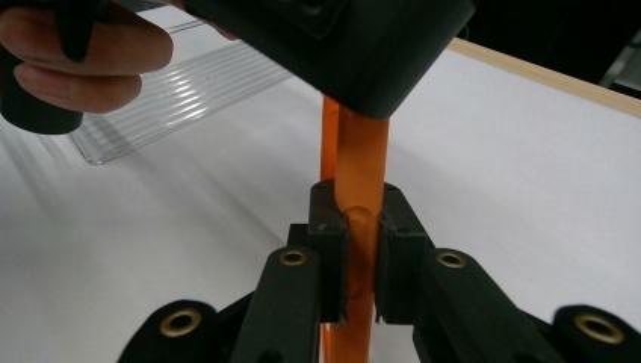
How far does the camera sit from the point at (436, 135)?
approx. 26.4 cm
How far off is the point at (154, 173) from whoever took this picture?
approx. 22.8 cm
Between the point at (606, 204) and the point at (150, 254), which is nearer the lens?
the point at (150, 254)
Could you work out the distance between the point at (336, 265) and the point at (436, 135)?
approx. 21.9 cm
